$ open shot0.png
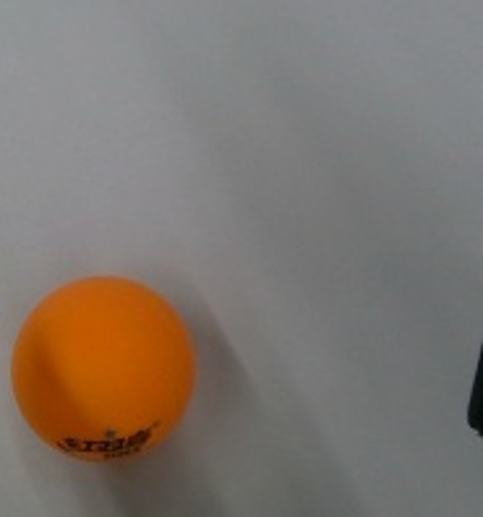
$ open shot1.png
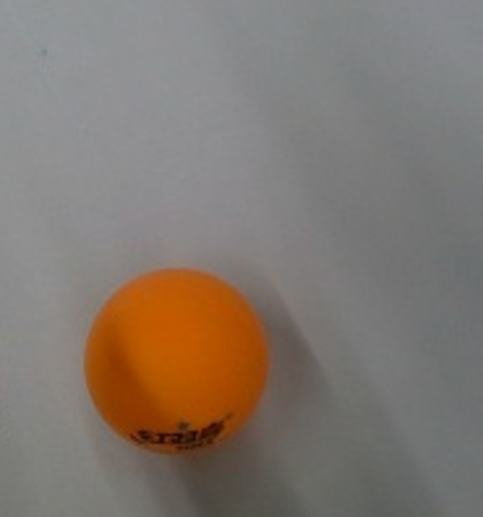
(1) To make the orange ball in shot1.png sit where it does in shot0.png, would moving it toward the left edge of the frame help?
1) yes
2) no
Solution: 1
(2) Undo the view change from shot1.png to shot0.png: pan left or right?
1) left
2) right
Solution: 1
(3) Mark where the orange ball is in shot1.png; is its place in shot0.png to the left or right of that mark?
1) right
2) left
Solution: 2
